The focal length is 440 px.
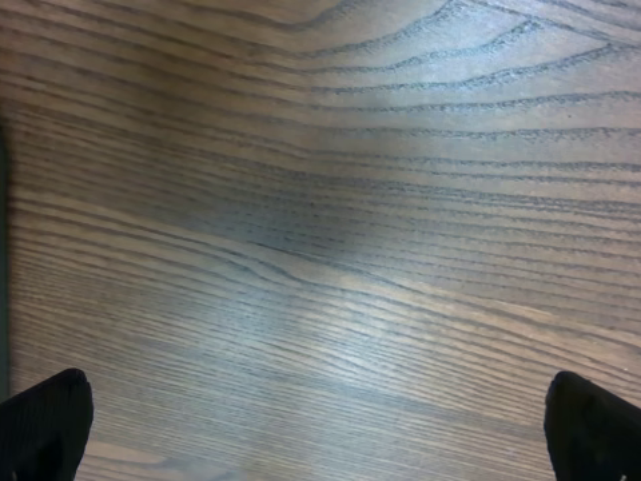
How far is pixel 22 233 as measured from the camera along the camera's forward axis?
0.720ft

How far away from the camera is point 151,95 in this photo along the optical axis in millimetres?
188

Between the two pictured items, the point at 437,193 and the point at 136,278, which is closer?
the point at 437,193

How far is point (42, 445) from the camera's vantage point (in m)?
0.08

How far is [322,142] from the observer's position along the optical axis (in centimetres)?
19.3

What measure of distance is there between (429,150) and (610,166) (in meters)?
0.08

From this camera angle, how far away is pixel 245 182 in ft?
0.66

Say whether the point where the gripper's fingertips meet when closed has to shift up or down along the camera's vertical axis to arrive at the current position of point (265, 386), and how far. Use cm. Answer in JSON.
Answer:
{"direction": "down", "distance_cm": 5.1}

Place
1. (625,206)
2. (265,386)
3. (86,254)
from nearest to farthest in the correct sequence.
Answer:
(625,206)
(86,254)
(265,386)

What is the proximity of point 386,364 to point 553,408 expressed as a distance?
0.512ft

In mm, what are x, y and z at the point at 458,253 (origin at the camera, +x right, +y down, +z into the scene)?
(67, 6, 211)

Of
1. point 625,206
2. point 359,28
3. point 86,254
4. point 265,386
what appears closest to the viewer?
point 359,28

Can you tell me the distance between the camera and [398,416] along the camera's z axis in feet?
0.83

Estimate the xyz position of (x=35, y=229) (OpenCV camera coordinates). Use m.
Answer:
(-0.146, -0.006, 0.218)

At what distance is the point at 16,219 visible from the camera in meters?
0.22

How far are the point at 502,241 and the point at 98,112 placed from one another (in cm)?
19.6

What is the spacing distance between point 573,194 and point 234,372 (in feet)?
0.65

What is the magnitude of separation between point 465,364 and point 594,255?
0.278ft

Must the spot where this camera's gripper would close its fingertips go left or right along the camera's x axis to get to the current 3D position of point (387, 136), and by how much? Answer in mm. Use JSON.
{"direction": "right", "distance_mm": 32}

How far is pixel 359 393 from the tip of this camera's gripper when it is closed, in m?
0.17

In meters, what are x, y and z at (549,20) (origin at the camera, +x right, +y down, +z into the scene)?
(0.089, -0.086, 0.169)

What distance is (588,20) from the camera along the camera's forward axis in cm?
16.8

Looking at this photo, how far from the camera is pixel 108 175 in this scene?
0.20 meters

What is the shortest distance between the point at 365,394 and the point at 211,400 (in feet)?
0.30

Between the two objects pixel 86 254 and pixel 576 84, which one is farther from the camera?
pixel 86 254

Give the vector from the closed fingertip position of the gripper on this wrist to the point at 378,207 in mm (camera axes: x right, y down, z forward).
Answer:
(30, -49, 108)
